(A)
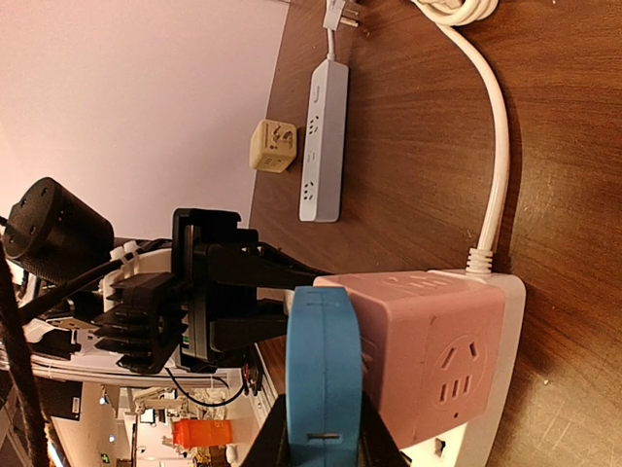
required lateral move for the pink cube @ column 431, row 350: right
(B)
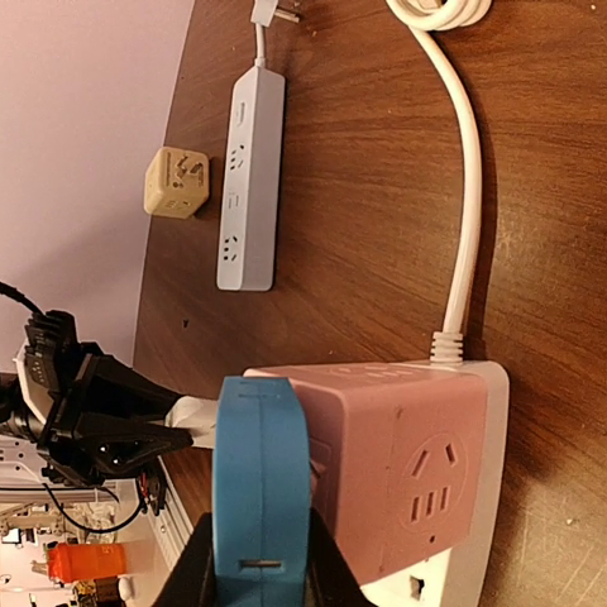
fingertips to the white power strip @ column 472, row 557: right 8.3 cm; down 5.4 cm; forward 1.6 cm
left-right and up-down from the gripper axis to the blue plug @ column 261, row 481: right 0.0 cm; up 2.7 cm
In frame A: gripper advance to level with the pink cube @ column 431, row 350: 1.6 cm
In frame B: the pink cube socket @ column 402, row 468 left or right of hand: right
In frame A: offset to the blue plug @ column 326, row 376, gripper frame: right 0.1 cm; up 2.8 cm; back 1.1 cm
